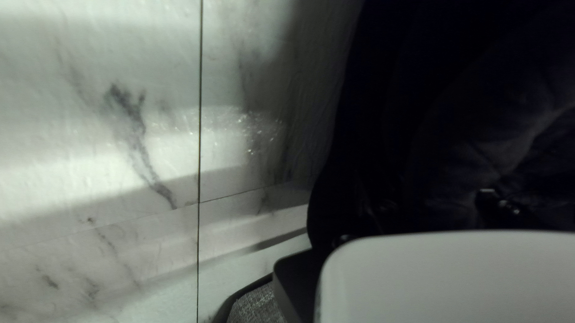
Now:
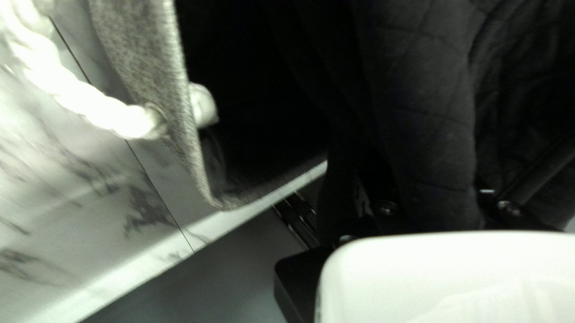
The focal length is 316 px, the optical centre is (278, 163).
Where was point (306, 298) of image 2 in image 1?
on the gripper
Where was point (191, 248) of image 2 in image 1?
out of view
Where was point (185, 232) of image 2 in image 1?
out of view
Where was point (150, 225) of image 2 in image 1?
out of view
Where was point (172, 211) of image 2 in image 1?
out of view
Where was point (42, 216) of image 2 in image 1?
out of view
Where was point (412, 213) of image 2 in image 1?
on the gripper
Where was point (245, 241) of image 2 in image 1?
out of view
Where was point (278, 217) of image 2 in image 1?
out of view
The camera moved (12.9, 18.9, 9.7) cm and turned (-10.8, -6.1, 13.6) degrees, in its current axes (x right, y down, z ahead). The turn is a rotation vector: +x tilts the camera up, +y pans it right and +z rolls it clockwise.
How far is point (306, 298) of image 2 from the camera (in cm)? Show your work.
Same point in image 1: it moves with the camera, so can't triangulate
Estimated depth: about 9.0 cm
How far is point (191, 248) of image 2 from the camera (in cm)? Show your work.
Same point in image 1: out of view, so can't triangulate
Estimated depth: about 41.2 cm
